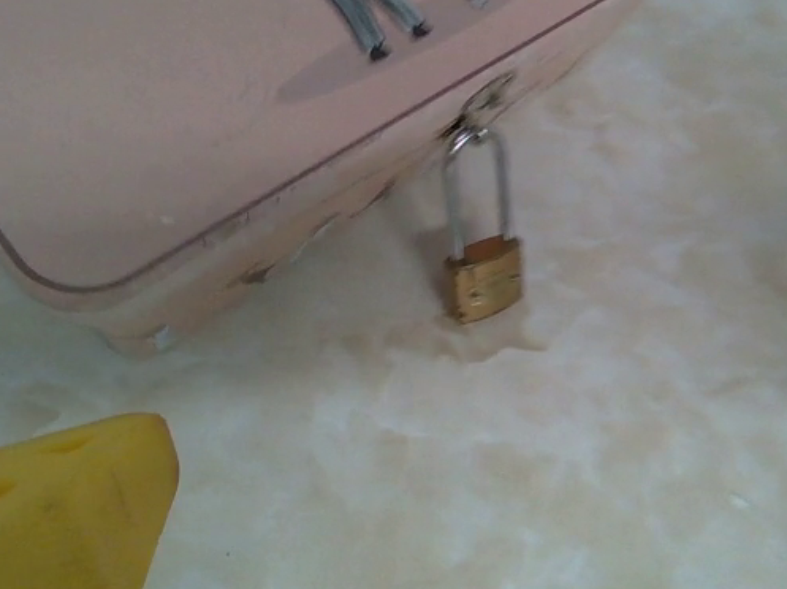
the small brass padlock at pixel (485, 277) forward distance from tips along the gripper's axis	4.9in
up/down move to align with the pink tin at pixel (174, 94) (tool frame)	up 1.4in
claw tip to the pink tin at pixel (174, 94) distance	4.2in
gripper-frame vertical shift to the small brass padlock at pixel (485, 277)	down 1.7in
